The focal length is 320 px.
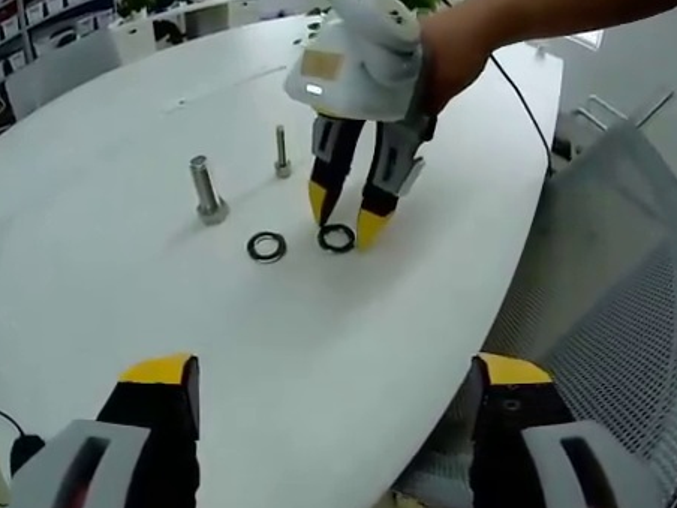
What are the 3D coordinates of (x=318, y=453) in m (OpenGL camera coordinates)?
(-0.011, -0.125, -0.170)

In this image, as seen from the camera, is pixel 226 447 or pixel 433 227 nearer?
pixel 226 447

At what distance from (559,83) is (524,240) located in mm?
1000

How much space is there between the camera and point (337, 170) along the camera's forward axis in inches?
10.04

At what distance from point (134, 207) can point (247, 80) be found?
39.9cm

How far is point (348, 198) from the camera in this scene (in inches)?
12.70

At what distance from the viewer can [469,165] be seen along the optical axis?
1.255 feet

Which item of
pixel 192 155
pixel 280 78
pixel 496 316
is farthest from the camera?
pixel 280 78

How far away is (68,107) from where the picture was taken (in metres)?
0.52

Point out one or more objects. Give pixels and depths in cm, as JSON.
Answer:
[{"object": "small bolt", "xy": [282, 149], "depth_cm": 31.6}]

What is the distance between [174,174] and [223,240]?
138mm

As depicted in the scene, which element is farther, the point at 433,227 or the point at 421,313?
the point at 433,227

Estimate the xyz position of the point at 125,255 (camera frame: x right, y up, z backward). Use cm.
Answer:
(-20.4, -0.6, -25.6)

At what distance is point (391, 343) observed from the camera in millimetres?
223

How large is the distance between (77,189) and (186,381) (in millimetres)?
397

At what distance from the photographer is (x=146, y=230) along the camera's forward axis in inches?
10.95

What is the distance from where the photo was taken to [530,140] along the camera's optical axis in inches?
18.13

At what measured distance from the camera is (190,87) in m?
0.53
